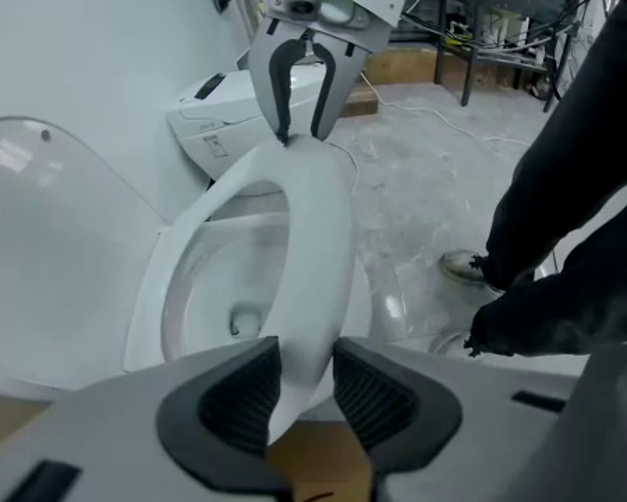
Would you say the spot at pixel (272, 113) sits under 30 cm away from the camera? yes
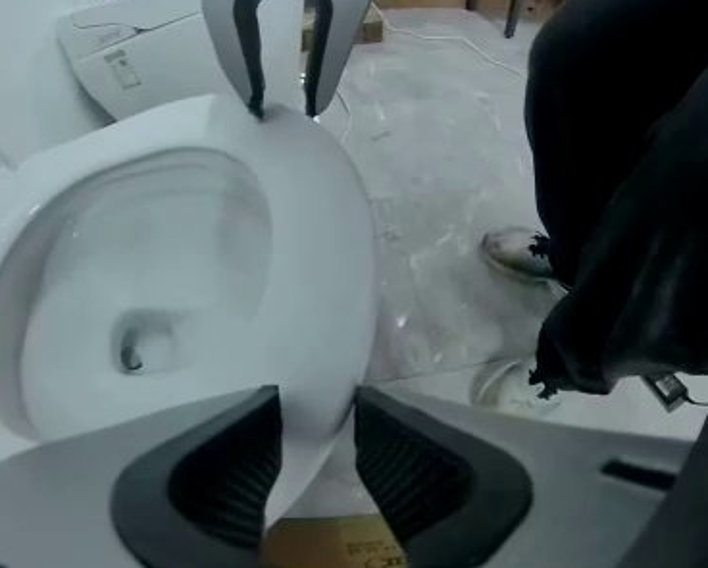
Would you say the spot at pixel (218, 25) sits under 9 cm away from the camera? no
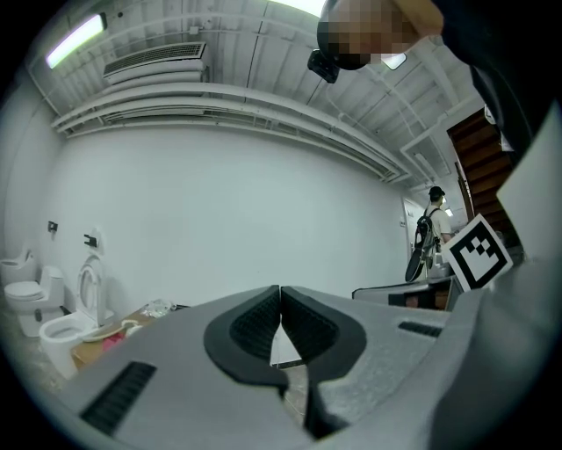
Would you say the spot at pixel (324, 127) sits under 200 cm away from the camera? yes
